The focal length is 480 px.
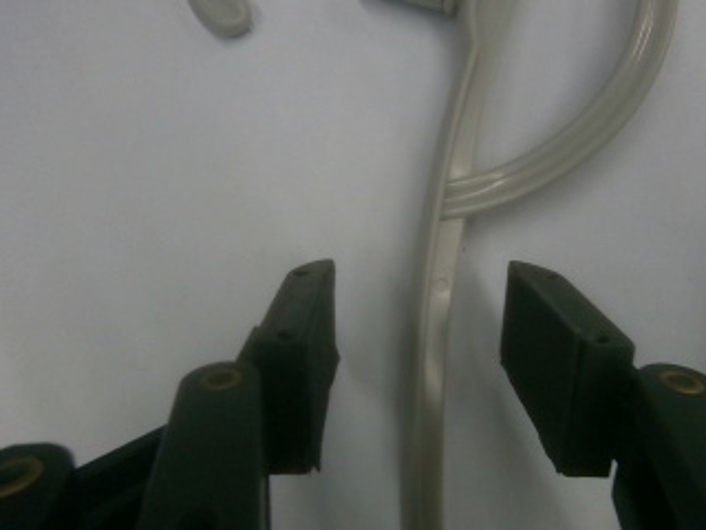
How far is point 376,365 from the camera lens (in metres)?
0.12

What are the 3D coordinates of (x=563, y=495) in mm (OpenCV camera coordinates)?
(49, 54, 109)

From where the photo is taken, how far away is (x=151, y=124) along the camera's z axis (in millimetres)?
133

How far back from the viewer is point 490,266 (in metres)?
0.12

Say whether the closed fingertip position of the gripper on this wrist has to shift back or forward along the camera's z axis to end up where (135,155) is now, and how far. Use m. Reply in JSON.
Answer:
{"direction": "forward", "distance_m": 0.020}

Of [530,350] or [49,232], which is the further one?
[49,232]

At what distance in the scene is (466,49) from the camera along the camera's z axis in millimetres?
126

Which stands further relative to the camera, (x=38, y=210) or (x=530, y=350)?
(x=38, y=210)

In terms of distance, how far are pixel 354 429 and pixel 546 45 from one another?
0.11m

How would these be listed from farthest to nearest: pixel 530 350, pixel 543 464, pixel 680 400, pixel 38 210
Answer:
pixel 38 210 → pixel 543 464 → pixel 530 350 → pixel 680 400

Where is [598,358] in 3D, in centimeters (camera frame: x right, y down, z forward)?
(3.6, 1.4, 6.7)

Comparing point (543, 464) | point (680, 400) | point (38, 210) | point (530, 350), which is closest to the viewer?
point (680, 400)

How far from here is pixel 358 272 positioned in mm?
122

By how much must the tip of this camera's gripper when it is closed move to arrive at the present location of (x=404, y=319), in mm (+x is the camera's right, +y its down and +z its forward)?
(-1, 5, 7)

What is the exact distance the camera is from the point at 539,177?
0.381 ft

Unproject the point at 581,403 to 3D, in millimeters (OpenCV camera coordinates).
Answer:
(34, 20, 69)

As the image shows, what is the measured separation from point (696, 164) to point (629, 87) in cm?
2.7

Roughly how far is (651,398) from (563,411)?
0.045 feet

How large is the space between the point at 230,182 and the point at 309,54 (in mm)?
42

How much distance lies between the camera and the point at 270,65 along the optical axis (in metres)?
0.13

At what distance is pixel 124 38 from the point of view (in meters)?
0.14

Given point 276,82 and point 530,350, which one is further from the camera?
point 276,82

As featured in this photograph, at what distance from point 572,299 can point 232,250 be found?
0.08 m

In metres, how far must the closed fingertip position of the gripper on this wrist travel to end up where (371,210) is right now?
0.03

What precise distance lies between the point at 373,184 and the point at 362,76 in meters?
0.03

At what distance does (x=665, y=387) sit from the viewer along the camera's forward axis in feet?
0.21

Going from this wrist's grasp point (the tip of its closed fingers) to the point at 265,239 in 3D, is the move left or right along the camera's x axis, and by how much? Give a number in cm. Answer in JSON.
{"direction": "left", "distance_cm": 3.7}
